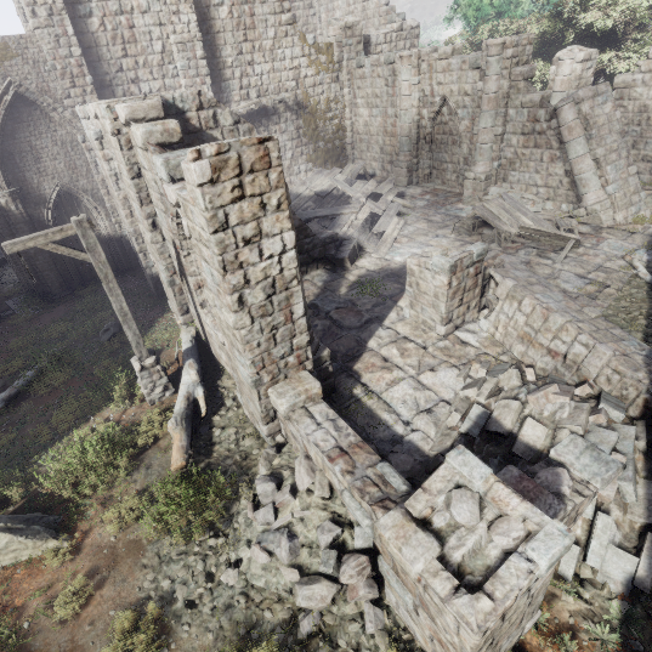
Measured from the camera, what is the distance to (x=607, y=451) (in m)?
6.15

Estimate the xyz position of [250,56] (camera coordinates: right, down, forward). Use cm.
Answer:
(-376, -1331, 1864)

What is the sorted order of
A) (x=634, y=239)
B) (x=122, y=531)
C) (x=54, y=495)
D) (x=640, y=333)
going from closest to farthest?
(x=122, y=531) → (x=54, y=495) → (x=640, y=333) → (x=634, y=239)

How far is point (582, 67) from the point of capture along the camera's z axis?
56.7ft

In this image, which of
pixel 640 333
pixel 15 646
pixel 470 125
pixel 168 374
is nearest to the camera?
pixel 15 646

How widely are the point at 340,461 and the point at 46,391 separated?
376 inches

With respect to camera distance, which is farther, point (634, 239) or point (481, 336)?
point (634, 239)

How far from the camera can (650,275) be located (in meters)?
11.0

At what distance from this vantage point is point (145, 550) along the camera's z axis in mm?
6495

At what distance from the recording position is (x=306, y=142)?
73.2 feet

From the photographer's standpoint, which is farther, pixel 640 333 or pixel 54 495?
pixel 640 333

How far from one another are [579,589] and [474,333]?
18.7ft

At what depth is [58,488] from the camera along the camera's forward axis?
7771 millimetres

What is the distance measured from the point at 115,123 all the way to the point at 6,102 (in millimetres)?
10011

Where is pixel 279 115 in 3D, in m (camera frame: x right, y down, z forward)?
(-2.56, -11.44, 20.73)

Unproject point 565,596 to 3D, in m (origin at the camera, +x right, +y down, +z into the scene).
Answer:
(3.08, 3.50, 5.31)

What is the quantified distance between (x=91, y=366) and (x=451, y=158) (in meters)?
17.9

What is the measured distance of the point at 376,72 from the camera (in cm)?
2016

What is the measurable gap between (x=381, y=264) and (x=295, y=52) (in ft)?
45.9

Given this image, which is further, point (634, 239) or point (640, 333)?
point (634, 239)

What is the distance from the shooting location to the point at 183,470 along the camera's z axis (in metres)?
7.80

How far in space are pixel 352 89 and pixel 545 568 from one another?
79.3 ft

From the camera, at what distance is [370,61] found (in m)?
20.1
